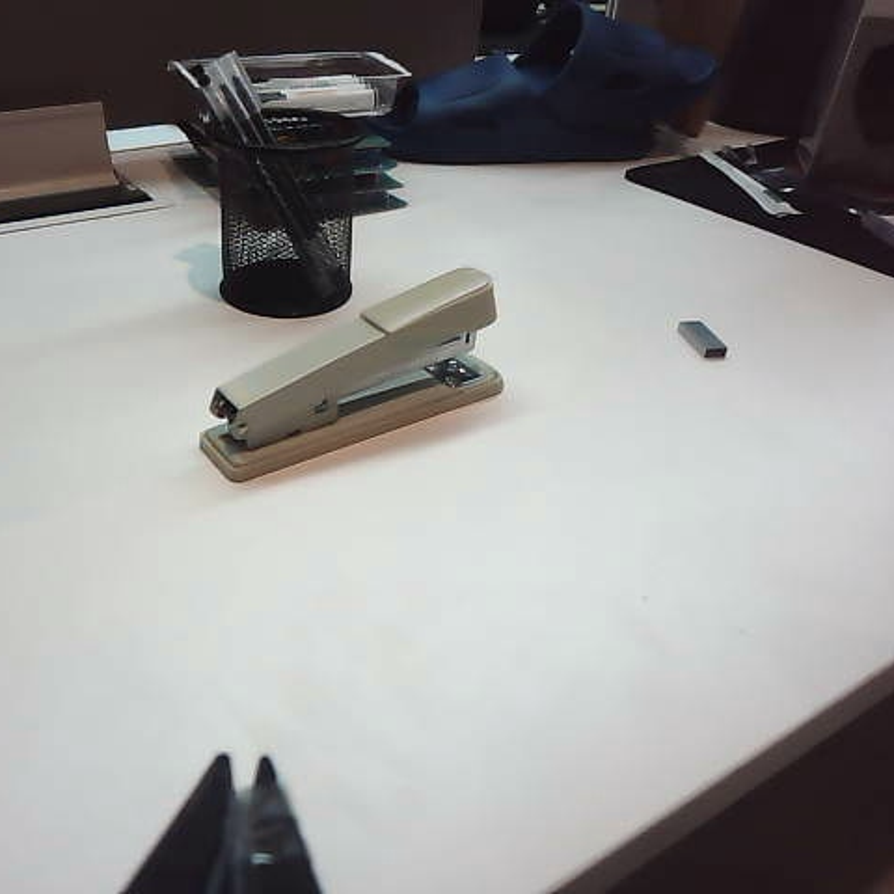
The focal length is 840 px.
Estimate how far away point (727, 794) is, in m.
0.254
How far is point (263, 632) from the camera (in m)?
0.297
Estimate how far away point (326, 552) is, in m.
0.332
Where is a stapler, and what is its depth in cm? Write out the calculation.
Pixel: (395, 367)
Edges: (334, 329), (371, 436)
Apparent size = sqrt((371 - 334)^2 + (436 - 329)^2) = 113 px
True size: about 5.3 cm
Distance from the camera = focal length * true size / apparent size = 840 * 5.3 / 113 = 39.4 cm
